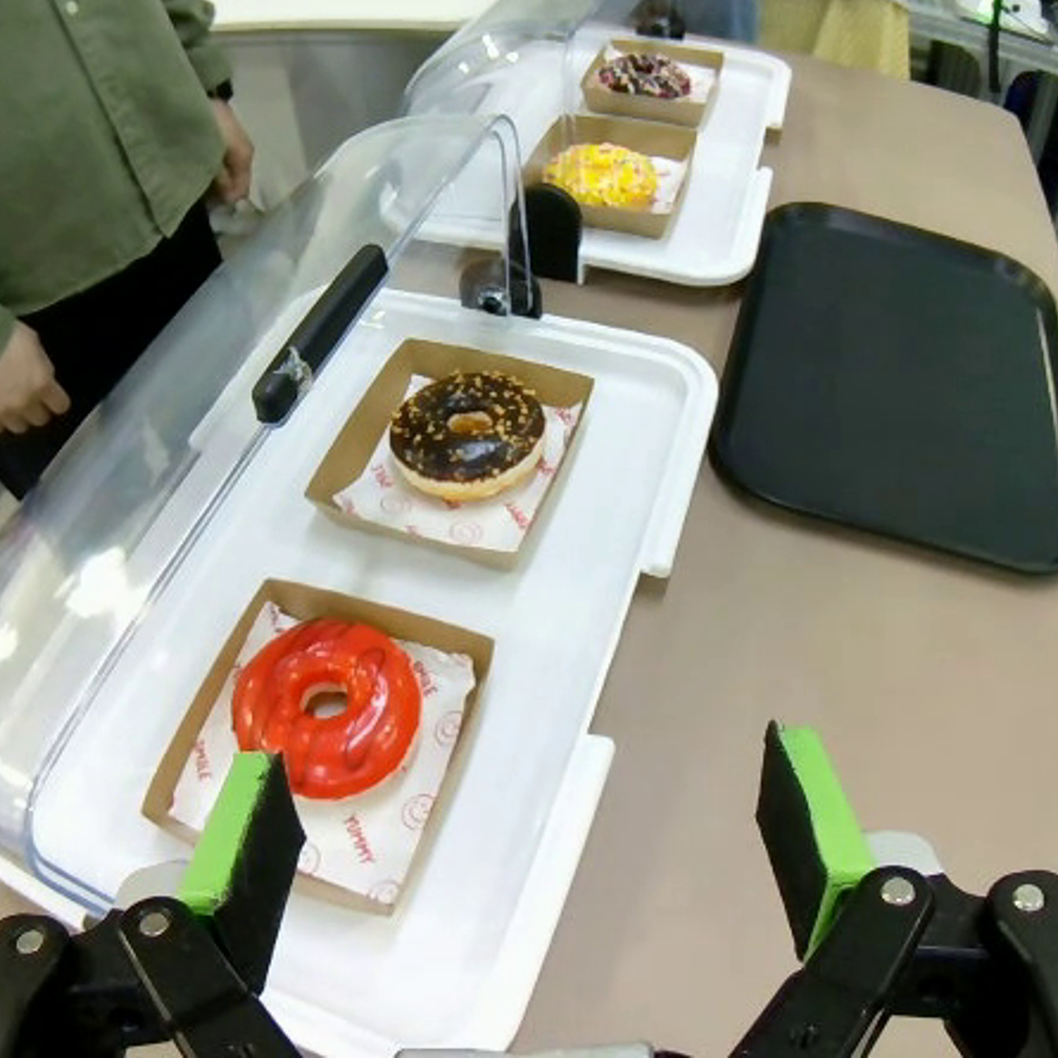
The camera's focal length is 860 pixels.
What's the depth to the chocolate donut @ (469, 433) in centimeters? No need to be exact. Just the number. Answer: 51
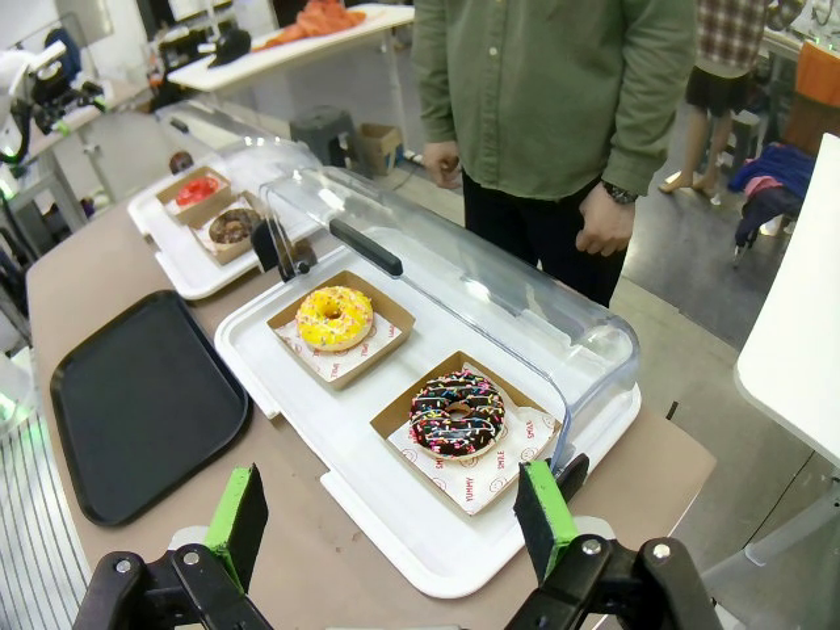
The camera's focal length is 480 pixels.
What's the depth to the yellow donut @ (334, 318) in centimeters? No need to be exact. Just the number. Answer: 58
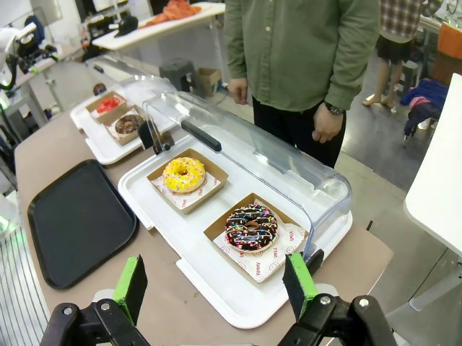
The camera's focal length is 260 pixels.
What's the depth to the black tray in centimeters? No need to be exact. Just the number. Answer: 55
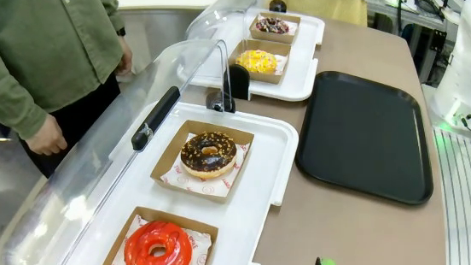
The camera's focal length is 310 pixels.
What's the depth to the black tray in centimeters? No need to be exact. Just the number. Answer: 54
